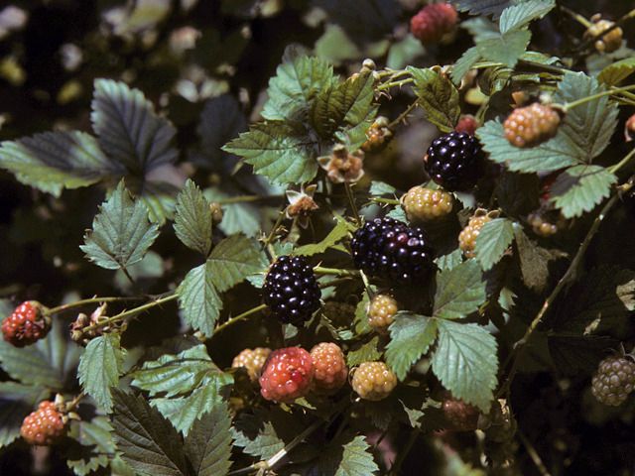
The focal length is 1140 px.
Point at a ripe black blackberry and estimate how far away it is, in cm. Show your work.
Position in the image: (392, 251)
Opposite edges: (352, 239), (434, 264)
Span in pixels = √((434 - 352)² + (264 - 239)²) = 86 px
Actual span ≈ 2.4 cm
Distance = focal length × actual span / span in pixels = 1140 × 2.4 / 86 = 31.8 cm
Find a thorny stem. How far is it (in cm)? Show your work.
Position in the image: (554, 296)
Opposite edges: (498, 395), (615, 194)
Span in pixels = √((615 - 498)² + (395 - 194)²) = 233 px
Actual span ≈ 6.6 cm
Distance = focal length × actual span / span in pixels = 1140 × 6.6 / 233 = 32.3 cm
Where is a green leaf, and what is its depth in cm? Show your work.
Position in the image: (527, 157)
Opposite edges: (480, 141), (577, 161)
Span in pixels = √((577 - 480)² + (161 - 141)²) = 99 px
Actual span ≈ 2.7 cm
Distance = focal length × actual span / span in pixels = 1140 × 2.7 / 99 = 31.1 cm
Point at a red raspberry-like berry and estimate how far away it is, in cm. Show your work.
Position in the image: (287, 375)
Opposite edges: (266, 399), (307, 352)
Span in pixels = √((307 - 266)² + (399 - 352)²) = 62 px
Actual span ≈ 1.8 cm
Distance = focal length × actual span / span in pixels = 1140 × 1.8 / 62 = 33.1 cm
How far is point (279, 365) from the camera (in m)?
0.328
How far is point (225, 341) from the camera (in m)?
0.395
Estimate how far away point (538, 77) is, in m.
0.330
